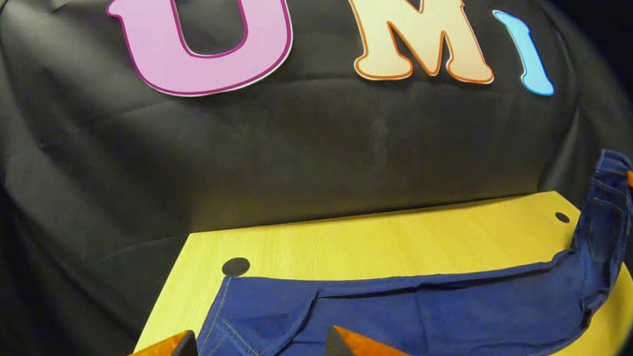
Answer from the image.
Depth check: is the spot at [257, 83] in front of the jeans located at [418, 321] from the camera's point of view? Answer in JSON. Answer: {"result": false}
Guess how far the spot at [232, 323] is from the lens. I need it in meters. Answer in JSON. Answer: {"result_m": 0.312}
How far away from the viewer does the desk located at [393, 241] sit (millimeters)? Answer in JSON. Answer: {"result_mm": 498}
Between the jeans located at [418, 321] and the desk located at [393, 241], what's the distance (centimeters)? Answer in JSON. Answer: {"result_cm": 21.3}
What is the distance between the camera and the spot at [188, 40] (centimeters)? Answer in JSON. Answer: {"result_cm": 35.1}
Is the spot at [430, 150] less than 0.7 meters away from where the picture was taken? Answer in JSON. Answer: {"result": true}
